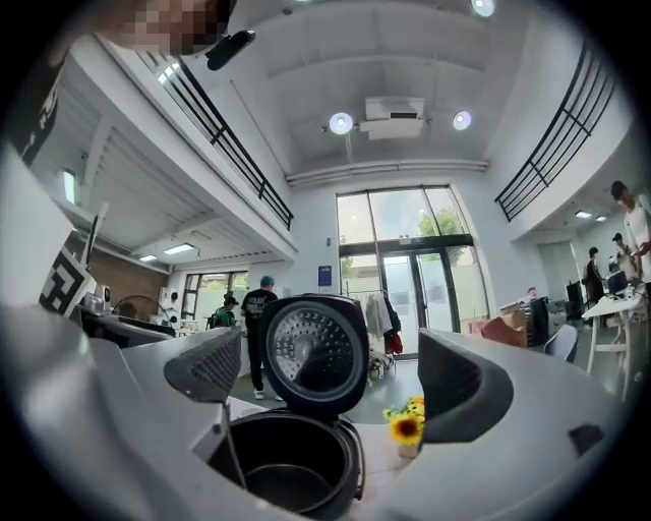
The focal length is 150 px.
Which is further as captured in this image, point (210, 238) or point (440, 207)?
point (440, 207)

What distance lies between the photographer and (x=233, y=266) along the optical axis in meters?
4.072

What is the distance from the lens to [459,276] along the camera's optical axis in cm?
291.4

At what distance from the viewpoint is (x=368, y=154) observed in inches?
158.93

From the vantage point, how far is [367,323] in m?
2.767

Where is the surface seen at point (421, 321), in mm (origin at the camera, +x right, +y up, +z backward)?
(2048, -1363, -2844)

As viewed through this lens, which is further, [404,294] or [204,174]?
[404,294]

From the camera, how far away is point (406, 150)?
380.3 cm

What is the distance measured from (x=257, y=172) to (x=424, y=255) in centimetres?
403.4

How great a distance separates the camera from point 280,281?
353.3cm

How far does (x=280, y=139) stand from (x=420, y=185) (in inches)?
161.21

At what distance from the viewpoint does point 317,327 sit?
0.320 meters

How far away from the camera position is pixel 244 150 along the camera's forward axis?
2.194 metres

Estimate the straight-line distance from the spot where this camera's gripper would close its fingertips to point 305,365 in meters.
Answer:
0.286

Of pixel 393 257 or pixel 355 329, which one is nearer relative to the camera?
pixel 355 329

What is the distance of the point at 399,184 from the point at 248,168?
3.846 m

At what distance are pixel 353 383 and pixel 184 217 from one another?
130.22 inches

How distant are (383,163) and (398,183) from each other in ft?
2.439

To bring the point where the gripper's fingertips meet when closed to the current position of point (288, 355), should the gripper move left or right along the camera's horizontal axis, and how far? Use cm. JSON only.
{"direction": "left", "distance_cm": 8.3}

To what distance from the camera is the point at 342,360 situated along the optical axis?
0.941 ft

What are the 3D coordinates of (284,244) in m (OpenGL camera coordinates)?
(-0.868, 0.266, -3.145)

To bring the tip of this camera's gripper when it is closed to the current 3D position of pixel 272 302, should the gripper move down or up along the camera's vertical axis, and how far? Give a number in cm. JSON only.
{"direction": "down", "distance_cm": 5.7}

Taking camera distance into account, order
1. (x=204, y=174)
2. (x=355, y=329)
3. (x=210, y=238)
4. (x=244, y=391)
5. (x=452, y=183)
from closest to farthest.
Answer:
(x=355, y=329), (x=204, y=174), (x=244, y=391), (x=210, y=238), (x=452, y=183)

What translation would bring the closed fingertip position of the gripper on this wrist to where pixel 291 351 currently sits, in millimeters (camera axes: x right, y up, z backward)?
(-75, -171, -222)

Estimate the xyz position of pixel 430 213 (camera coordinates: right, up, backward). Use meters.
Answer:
(2.789, 1.177, -3.546)

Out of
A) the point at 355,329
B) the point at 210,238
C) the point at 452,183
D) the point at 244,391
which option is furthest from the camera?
the point at 452,183

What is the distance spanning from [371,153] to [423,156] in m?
1.565
